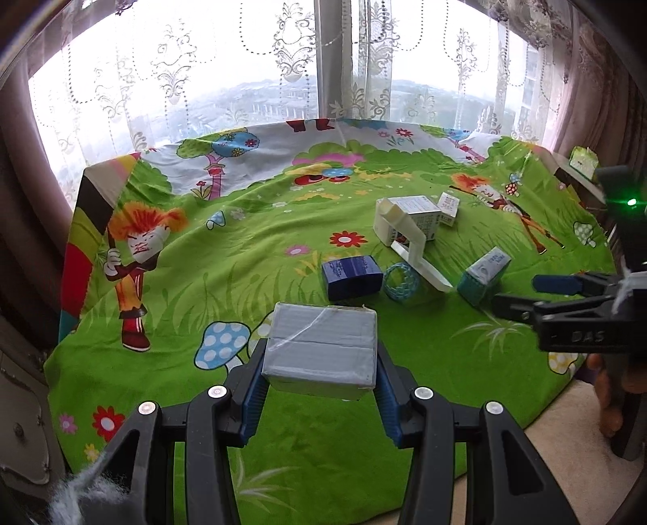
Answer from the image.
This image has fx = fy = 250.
Straight-line distance, point (315, 191) to point (303, 103)?
[a] 44.8 centimetres
[b] 28.9 centimetres
Answer: b
Guess how far point (333, 67) is from the lens.
[a] 89.4 centimetres
[b] 41.5 centimetres
Answer: b
As seen in the photo, which lies farther from the camera: point (512, 179) or point (279, 105)?
[a] point (512, 179)
[b] point (279, 105)
Answer: b
Could you check if point (303, 103) is closer to the camera than 33 centimetres?
[a] No
[b] Yes
Answer: a
the depth at point (111, 304)?
[a] 17.5 centimetres
[b] 8.3 centimetres
Answer: a
Farther one, point (315, 191) or point (295, 285)?
[a] point (295, 285)
[b] point (315, 191)
Answer: b
